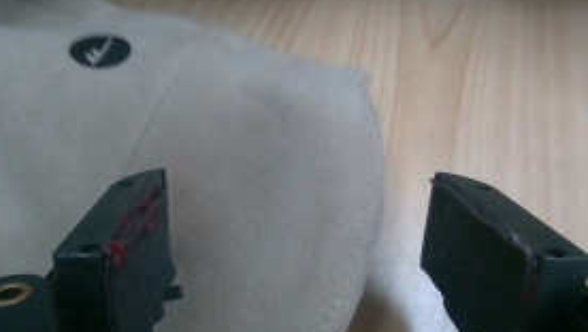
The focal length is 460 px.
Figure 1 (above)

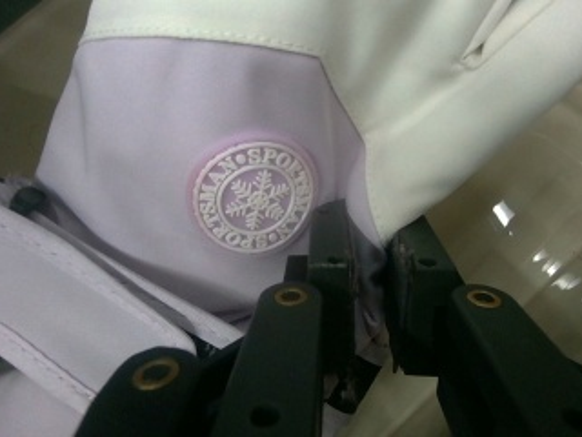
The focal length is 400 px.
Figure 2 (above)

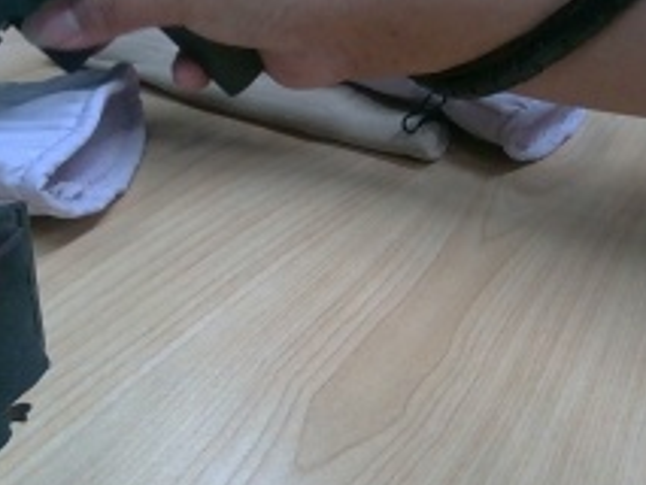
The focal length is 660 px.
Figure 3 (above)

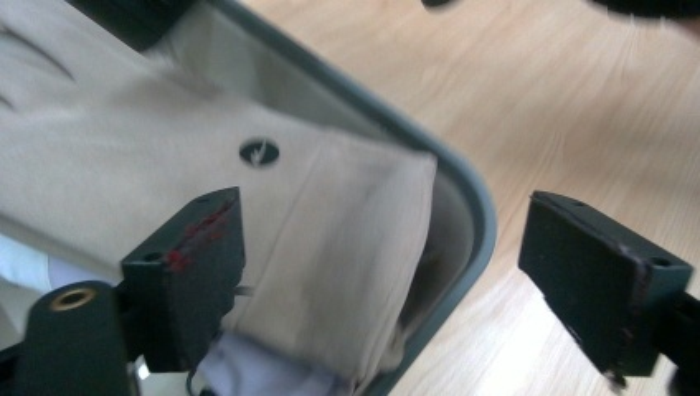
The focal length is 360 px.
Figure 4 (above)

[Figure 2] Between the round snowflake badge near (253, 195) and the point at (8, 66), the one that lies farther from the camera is the point at (8, 66).
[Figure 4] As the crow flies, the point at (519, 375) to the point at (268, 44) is 217 millimeters.
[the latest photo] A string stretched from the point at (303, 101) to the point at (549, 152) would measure 195 millimeters.
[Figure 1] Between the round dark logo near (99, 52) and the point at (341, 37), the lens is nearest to the round dark logo near (99, 52).
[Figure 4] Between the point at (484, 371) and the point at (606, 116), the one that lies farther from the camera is the point at (606, 116).
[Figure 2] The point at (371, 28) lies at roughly 79 millimeters from the camera.
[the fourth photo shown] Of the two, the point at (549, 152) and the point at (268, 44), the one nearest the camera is the point at (268, 44).
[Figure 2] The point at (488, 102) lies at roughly 77 millimeters from the camera.
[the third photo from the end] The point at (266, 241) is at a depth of 88 millimeters.
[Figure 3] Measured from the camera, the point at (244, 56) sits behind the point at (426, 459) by 101 millimeters.
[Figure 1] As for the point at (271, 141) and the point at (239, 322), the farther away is the point at (271, 141).
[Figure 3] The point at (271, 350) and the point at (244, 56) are 132 millimeters apart.
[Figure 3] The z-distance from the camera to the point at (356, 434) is 169 millimeters.
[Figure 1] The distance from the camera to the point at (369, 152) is 122 millimeters.
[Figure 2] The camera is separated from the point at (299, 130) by 82 millimeters.
